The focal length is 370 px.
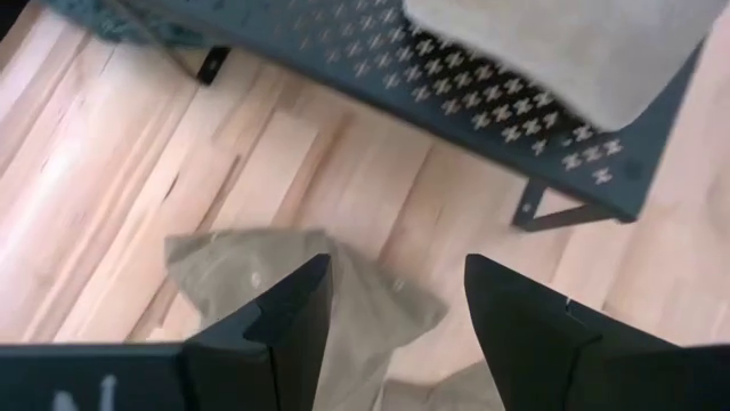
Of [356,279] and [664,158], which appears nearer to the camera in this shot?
[356,279]

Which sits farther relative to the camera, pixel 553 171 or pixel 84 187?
pixel 84 187

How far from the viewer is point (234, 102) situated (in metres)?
0.323

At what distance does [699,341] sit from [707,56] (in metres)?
0.253

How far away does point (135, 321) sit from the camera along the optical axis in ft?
0.981

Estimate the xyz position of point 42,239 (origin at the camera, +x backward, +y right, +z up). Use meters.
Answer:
(-0.306, -0.273, -0.025)

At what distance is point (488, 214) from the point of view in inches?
12.34

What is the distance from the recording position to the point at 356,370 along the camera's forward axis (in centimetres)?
24.6

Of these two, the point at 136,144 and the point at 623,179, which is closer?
the point at 623,179

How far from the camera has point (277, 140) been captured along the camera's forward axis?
319 mm

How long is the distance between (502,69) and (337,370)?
8.09 inches

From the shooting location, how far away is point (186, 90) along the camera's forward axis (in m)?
0.323

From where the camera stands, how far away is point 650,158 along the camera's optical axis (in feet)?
0.583

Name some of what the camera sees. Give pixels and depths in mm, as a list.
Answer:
- tan hat (242, 270): 249 mm

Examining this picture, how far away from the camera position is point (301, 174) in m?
0.316

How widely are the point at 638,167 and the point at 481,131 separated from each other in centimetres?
7.7

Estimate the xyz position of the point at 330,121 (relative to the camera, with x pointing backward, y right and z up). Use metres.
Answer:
(-0.321, -0.033, 0.076)

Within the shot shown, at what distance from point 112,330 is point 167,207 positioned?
10.8 centimetres
